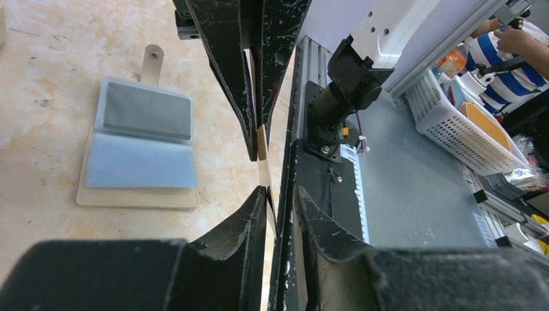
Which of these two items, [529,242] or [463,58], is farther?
[463,58]

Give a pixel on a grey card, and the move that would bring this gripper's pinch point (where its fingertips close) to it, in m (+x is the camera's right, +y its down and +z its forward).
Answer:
(147, 110), offset (-0.142, -0.068, 0.151)

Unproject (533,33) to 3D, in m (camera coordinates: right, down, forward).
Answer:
(1.020, -0.489, 1.110)

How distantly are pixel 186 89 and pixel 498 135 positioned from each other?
846mm

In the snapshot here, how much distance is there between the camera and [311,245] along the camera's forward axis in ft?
0.24

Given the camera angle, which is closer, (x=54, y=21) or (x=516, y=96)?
(x=54, y=21)

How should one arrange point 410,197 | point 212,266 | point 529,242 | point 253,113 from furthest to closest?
point 529,242
point 410,197
point 253,113
point 212,266

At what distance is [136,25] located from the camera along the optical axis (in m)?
0.40

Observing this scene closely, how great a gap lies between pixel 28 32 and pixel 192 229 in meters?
0.28

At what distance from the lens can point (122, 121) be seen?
280 millimetres

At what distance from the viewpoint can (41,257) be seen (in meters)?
0.03

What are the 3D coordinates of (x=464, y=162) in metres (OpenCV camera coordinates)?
(0.519, 0.019, 0.776)

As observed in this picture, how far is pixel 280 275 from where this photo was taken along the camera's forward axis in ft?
0.97

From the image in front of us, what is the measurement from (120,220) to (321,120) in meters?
0.34

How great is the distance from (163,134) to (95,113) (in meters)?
0.07

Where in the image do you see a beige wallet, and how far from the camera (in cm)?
[136, 195], 25.9 cm

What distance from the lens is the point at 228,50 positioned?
0.14 m

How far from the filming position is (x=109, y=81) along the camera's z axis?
0.29 meters

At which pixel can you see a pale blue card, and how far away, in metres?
(139, 161), 0.272 metres

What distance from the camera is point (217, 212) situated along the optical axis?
29.9 cm
